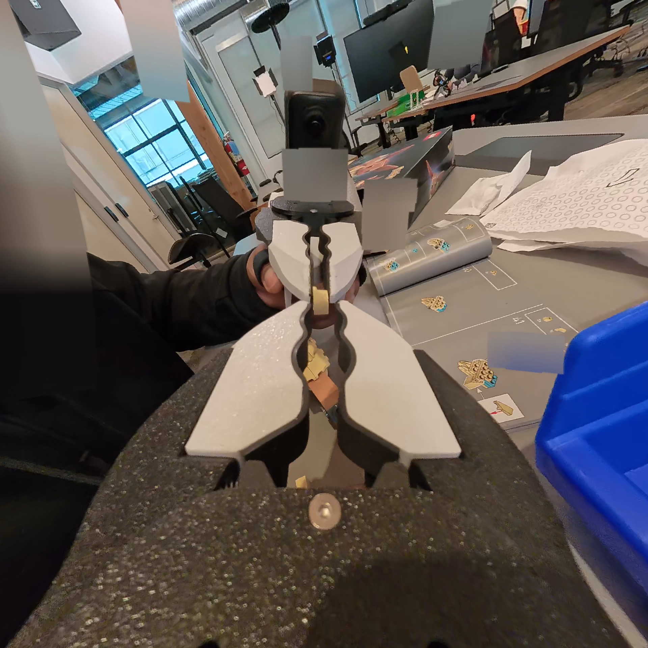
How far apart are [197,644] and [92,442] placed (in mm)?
272

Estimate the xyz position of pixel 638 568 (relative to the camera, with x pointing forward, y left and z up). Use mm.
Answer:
(92, -106, -82)

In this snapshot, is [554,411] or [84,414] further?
[84,414]

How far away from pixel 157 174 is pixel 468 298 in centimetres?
582.7

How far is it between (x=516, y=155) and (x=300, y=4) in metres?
6.553

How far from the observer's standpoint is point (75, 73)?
314.1 cm

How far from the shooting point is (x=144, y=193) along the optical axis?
12.355 ft

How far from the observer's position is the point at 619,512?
0.093 meters

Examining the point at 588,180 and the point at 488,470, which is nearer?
the point at 488,470

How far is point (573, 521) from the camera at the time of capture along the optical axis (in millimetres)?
131

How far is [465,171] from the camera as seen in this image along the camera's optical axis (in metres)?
0.532

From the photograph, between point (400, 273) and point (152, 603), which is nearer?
point (152, 603)

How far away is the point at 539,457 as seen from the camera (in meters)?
0.122

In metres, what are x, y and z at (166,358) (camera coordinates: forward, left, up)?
(0.356, 0.206, -0.045)

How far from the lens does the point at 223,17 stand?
4584 millimetres

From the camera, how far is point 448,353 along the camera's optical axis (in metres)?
0.228

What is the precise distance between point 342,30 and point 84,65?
13.656ft
